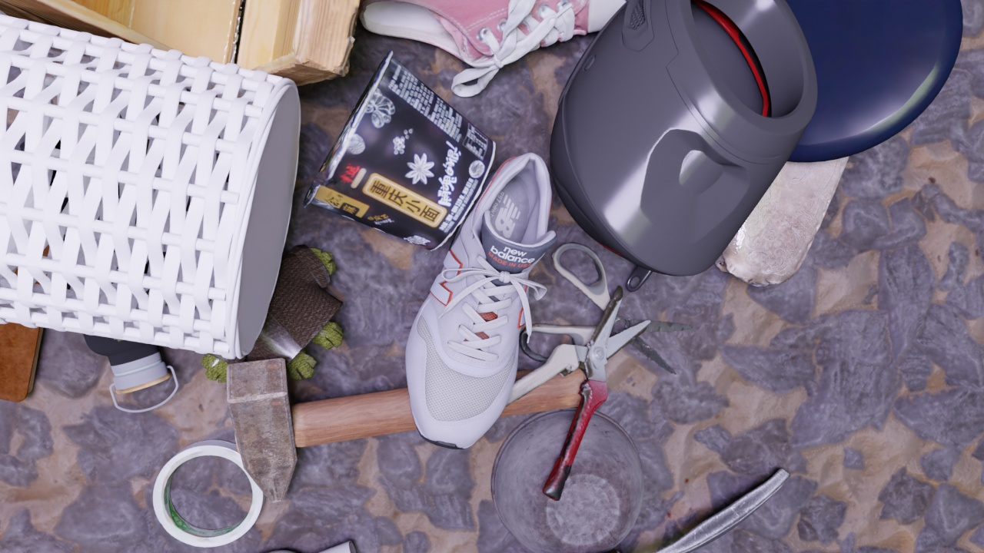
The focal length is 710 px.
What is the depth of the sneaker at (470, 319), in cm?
53.5
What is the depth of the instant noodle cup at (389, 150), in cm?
56.4
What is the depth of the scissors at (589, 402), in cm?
60.1
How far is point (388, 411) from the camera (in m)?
0.59
